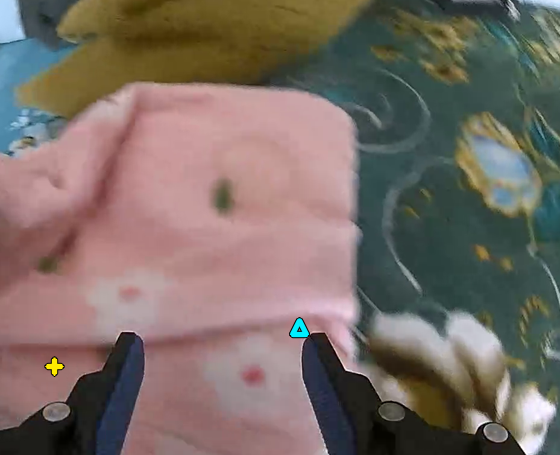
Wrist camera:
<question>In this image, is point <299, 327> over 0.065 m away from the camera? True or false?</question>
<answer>true</answer>
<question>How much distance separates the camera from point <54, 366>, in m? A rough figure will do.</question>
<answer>around 0.15 m</answer>
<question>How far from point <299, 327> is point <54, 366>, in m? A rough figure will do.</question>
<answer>around 0.12 m</answer>
